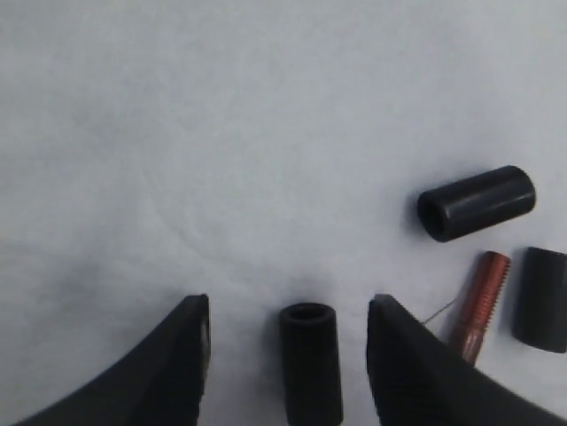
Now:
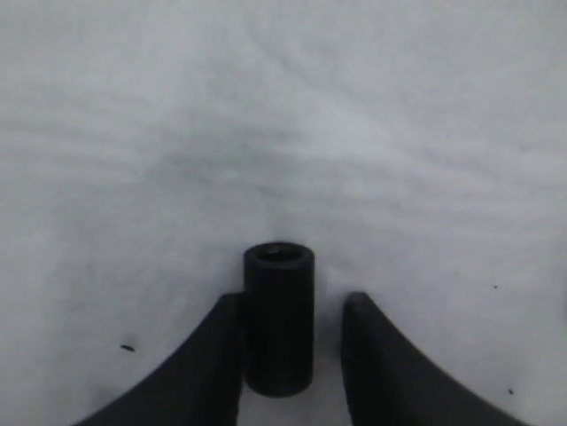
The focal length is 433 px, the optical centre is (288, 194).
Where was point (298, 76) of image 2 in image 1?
[174, 235]
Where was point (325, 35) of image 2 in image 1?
[199, 207]
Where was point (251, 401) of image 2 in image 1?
out of view
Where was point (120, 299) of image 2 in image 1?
out of view
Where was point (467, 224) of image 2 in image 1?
hidden
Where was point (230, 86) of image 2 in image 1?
[116, 238]
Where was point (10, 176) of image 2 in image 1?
out of view
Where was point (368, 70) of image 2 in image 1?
[230, 235]
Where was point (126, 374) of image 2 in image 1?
out of view
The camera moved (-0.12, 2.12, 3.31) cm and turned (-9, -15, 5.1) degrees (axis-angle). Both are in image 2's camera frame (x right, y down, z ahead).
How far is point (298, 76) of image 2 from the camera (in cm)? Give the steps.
In image 1: (174, 235)
Lens distortion: small
Without the rotation = (174, 235) rotated by (9, 15, -5.1) degrees = (291, 171)
Parallax in y = 171 − 76 = 95 px
Pixels from centre = 171 − 194 = -23 px
Depth = (focal length × move down − pixels from centre × move ahead) ÷ parallax = (433 × 2.12 − (-23) × 3.31) ÷ 95 = (917.96 − (-76.13)) ÷ 95 = 994.09 ÷ 95 = 10.5 cm
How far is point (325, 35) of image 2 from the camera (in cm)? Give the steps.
In image 1: (199, 207)
Lens distortion: small
Without the rotation = (199, 207) rotated by (9, 15, -5.1) degrees = (312, 142)
Parallax in y = 142 − 35 = 107 px
Pixels from centre = 142 − 194 = -52 px
Depth = (focal length × move down − pixels from centre × move ahead) ÷ parallax = (433 × 2.12 − (-52) × 3.31) ÷ 107 = (917.96 − (-172.12)) ÷ 107 = 1090.08 ÷ 107 = 10.2 cm
